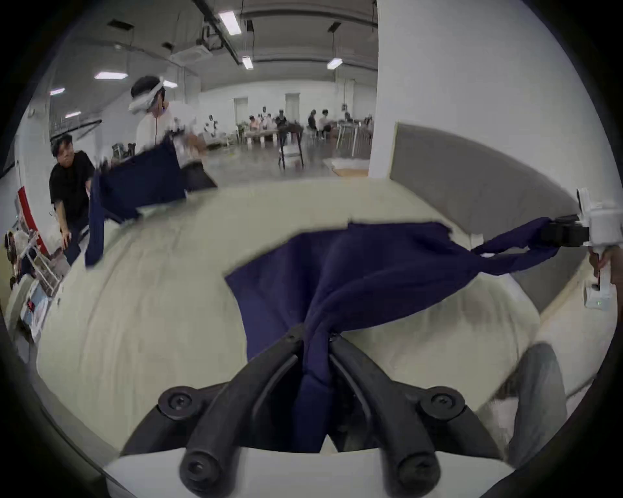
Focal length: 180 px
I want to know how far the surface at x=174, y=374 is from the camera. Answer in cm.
Its depth is about 22.3 centimeters.

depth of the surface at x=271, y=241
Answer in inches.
Looks like 20.9 inches.

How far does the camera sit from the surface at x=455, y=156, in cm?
It's roughly 54.9 centimeters from the lens.

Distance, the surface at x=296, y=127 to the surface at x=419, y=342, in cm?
Roughly 310.5 centimeters.

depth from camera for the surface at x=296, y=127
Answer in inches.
Roughly 99.0 inches from the viewpoint.

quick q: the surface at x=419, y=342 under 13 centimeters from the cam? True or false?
false

